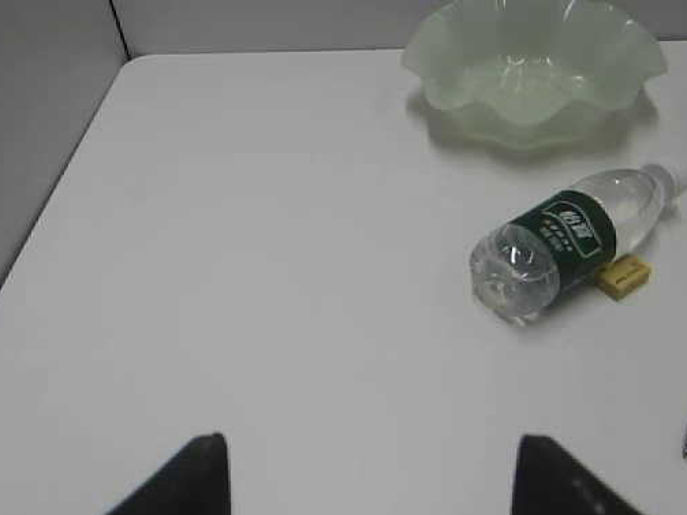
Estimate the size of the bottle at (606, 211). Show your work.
True size: about 17.1 cm
Opposite edges: (478, 295), (676, 166)
Apparent size = sqrt((676 - 478)^2 + (295 - 166)^2) = 236 px
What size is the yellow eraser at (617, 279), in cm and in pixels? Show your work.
True size: about 3.5 cm
Opposite edges: (602, 290), (642, 262)
Apparent size = sqrt((642 - 602)^2 + (290 - 262)^2) = 49 px
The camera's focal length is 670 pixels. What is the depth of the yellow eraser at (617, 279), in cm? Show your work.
Distance from the camera = focal length * true size / apparent size = 670 * 3.5 / 49 = 47.9 cm
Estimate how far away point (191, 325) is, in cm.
45.6
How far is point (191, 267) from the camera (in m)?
0.49
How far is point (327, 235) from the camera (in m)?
0.51
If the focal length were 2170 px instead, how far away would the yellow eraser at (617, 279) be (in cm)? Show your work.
Distance from the camera = focal length * true size / apparent size = 2170 * 3.5 / 49 = 155.0 cm
